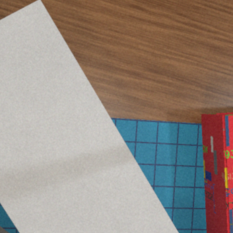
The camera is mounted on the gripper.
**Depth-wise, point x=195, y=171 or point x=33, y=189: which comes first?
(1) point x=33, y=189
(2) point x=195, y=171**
1

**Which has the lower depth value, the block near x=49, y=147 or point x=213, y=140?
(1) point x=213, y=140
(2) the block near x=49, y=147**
2

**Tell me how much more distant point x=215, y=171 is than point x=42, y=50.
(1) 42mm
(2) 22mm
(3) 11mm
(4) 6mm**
1

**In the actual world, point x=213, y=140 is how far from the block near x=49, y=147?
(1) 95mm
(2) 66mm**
1

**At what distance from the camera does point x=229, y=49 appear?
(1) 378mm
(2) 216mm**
2

